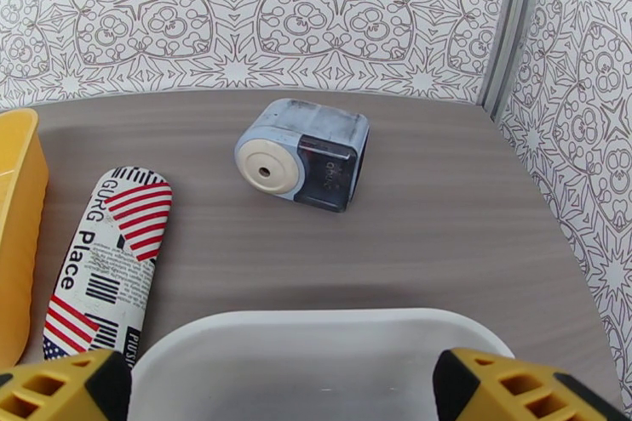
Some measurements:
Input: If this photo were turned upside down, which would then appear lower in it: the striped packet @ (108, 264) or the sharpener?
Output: The sharpener
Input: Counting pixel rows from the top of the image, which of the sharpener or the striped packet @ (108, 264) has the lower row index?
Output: The sharpener
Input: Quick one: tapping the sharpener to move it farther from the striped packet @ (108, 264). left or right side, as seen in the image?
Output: Left
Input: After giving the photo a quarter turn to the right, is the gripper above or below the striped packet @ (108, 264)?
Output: Below
